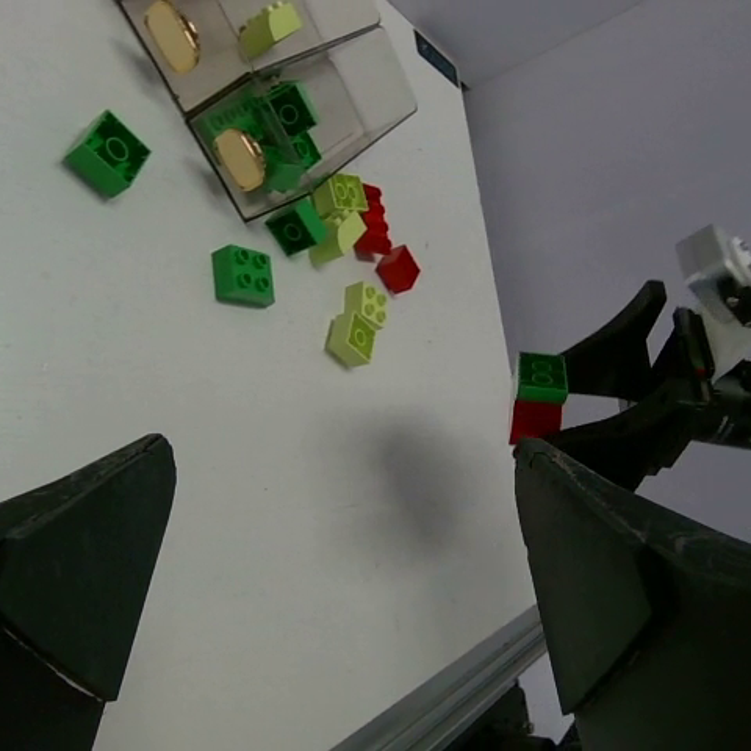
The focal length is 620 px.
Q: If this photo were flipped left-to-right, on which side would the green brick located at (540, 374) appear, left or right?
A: left
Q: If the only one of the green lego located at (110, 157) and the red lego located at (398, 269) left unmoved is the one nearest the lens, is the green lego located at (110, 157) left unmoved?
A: yes
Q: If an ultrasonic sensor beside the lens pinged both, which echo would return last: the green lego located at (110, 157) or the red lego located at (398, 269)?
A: the red lego
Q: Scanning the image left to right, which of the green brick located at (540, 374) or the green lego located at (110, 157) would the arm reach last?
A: the green brick
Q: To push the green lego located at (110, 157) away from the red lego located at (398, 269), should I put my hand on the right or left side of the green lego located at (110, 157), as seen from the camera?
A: right
